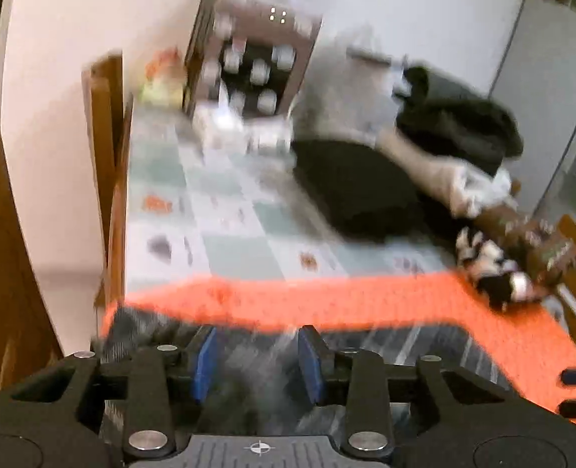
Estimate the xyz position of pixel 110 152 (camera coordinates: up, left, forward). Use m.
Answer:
(0.145, 0.308, 0.596)

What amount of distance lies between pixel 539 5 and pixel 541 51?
24.5 centimetres

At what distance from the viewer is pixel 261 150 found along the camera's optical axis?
2.699 feet

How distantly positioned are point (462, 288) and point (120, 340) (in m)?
0.56

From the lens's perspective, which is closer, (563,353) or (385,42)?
(563,353)

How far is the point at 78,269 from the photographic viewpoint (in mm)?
1240

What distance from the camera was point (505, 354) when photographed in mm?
483

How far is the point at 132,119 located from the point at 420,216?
2.070ft

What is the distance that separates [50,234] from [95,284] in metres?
0.28

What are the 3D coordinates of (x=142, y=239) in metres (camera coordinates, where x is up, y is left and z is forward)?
(-0.006, 0.176, 0.432)

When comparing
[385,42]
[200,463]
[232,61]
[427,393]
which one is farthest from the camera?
[385,42]

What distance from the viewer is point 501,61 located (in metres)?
1.41

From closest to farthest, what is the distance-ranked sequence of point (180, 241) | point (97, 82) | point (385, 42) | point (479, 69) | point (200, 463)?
1. point (200, 463)
2. point (180, 241)
3. point (97, 82)
4. point (385, 42)
5. point (479, 69)

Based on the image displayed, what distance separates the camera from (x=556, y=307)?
3.045ft

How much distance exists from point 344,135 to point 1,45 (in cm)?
100.6

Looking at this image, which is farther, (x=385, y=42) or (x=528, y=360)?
(x=385, y=42)

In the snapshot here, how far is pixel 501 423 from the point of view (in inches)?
2.29

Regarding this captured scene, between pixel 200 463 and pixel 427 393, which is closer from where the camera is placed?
pixel 200 463

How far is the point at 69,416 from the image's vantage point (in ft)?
0.19

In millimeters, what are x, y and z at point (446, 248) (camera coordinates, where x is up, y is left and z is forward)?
(-27, -321, 713)

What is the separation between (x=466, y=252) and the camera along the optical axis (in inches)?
24.91

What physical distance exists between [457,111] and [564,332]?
0.50 metres

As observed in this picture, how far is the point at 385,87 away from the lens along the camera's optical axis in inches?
33.25
